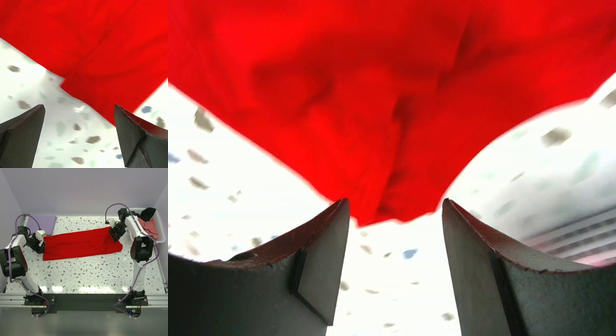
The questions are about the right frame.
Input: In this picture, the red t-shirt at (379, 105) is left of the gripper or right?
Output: left
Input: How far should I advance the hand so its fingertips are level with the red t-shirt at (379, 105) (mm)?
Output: about 71 mm
